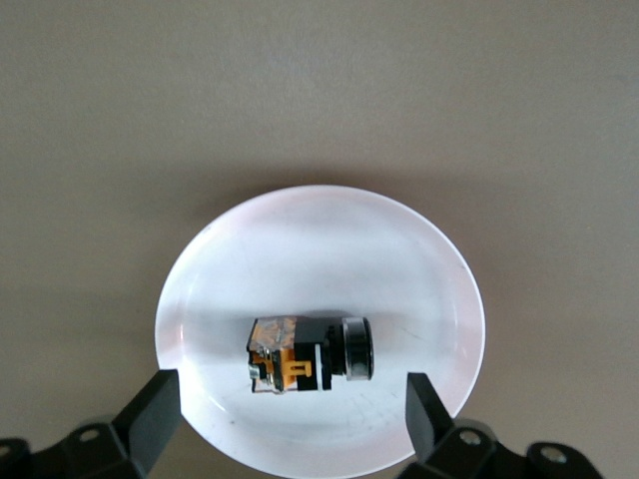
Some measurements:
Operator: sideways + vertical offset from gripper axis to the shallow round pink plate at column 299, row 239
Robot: left by 0.1 cm, up by 5.4 cm
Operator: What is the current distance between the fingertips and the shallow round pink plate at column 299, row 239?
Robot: about 8.1 cm
